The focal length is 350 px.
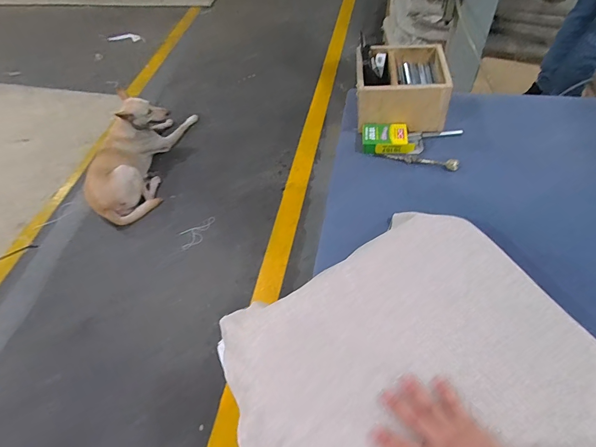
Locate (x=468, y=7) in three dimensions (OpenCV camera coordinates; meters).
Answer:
(0.619, -0.780, 1.198)

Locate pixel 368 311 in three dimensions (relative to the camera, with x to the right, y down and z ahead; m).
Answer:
(0.119, 0.146, 0.568)

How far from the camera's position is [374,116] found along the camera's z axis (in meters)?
0.863

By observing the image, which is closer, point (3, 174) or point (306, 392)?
point (306, 392)

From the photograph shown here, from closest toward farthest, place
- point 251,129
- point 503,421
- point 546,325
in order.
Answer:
point 503,421 → point 546,325 → point 251,129

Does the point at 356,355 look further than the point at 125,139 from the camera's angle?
No

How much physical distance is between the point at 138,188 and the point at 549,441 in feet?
6.210

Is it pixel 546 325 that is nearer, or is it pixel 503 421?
pixel 503 421

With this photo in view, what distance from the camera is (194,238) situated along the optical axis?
1.733 meters

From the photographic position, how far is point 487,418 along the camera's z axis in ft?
1.520

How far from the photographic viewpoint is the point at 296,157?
1.949m

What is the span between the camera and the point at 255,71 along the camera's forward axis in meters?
2.640

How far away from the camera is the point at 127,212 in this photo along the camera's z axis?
1842mm

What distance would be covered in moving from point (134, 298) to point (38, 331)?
0.336m

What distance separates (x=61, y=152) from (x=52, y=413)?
147.9 centimetres

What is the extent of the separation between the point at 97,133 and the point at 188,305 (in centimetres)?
130.9

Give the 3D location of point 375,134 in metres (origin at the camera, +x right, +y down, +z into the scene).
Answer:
(0.197, -0.222, 0.850)

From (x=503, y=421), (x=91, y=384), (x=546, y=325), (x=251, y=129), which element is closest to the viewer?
(x=503, y=421)

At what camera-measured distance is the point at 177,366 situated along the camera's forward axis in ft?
4.693

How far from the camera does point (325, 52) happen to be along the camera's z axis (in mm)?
2512

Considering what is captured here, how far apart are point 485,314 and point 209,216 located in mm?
1466

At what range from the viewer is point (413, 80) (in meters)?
0.891

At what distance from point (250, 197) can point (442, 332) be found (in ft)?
4.639
